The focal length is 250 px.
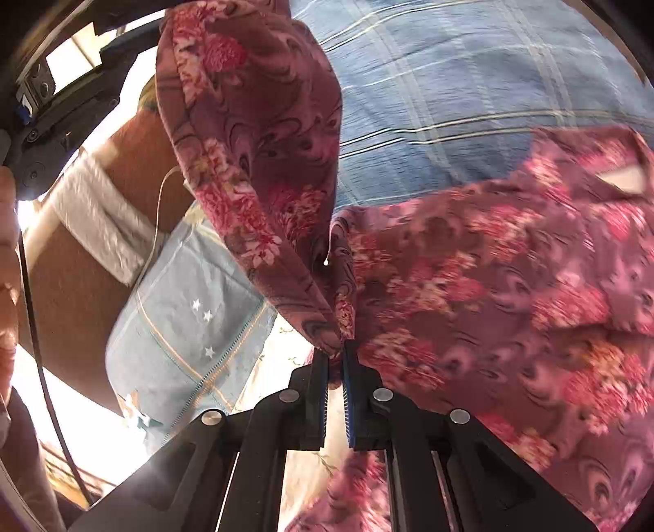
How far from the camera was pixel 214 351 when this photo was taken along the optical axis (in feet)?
1.15

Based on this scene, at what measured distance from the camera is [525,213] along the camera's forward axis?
0.477ft

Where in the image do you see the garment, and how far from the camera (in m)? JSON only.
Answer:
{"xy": [470, 295], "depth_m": 0.149}

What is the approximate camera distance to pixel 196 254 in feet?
1.43

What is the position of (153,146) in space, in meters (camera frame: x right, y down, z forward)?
(-0.450, -0.344, 0.461)

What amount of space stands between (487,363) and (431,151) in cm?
22.9

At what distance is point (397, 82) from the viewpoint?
0.674ft

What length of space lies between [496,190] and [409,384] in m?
0.18

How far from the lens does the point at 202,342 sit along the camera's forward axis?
1.154 feet

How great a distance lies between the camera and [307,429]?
66 millimetres

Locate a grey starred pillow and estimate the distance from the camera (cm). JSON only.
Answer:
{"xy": [180, 327], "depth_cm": 36.3}

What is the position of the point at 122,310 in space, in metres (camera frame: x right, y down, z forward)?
(-0.538, 0.080, 0.490)

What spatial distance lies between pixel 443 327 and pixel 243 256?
133 mm

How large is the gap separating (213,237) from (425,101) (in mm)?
417

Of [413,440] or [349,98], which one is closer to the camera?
[413,440]

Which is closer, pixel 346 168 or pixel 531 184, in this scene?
pixel 531 184

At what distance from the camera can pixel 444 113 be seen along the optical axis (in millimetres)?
200

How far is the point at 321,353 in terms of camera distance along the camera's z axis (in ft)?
0.34

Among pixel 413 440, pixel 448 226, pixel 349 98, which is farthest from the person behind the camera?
pixel 349 98
